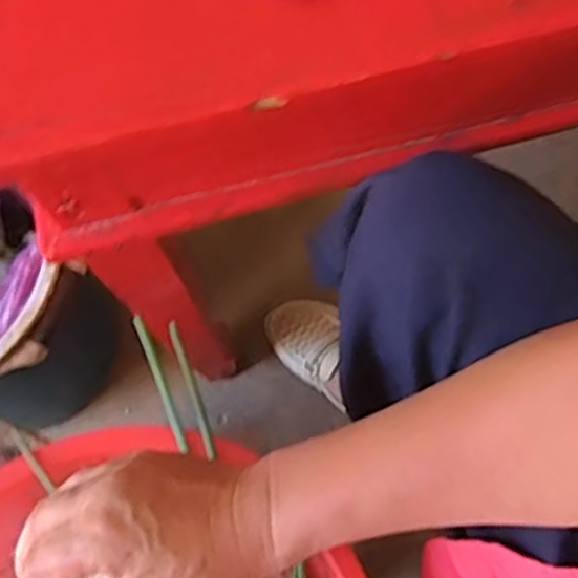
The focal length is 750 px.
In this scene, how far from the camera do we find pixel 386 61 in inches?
14.85

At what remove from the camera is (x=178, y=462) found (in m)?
0.395

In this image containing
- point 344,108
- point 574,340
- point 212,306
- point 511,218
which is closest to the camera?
point 574,340

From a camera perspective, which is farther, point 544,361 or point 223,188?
point 223,188

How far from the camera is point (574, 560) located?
391mm

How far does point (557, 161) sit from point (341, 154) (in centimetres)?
58.7

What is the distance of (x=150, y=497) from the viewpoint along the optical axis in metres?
0.373

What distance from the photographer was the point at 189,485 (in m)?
0.382

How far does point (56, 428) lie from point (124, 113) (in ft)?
1.807

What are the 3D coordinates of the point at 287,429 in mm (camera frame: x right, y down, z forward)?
(1, 165, 918)

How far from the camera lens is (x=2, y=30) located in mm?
399

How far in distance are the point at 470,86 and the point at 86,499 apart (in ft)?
1.110

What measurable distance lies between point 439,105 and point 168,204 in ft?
0.627

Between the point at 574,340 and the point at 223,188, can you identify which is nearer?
the point at 574,340

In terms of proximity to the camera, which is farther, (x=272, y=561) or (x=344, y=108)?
(x=344, y=108)

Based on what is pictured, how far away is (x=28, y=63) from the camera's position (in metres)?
0.391

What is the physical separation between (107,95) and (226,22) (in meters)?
0.073

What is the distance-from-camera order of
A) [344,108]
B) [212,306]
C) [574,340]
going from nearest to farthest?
[574,340]
[344,108]
[212,306]

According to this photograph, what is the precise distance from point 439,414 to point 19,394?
567mm

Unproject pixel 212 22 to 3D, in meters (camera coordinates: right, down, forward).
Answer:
(-0.041, -0.142, 0.387)

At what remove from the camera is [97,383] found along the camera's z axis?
33.55 inches

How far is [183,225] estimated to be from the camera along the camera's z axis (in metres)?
0.498

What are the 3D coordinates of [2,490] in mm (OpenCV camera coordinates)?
(-181, 126, 509)
